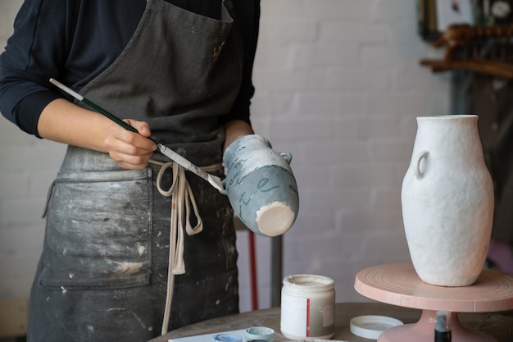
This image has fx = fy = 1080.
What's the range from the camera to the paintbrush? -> Around 1.66 m
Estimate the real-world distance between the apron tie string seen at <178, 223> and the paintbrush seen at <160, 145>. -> Around 0.16 m
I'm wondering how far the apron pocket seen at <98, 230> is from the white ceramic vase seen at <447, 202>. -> Around 0.57 m
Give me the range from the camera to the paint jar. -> Around 1.62 m
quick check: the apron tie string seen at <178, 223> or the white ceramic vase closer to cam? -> The white ceramic vase
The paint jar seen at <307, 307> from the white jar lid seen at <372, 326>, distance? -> Around 0.13 m
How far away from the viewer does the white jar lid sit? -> Around 1.69 m
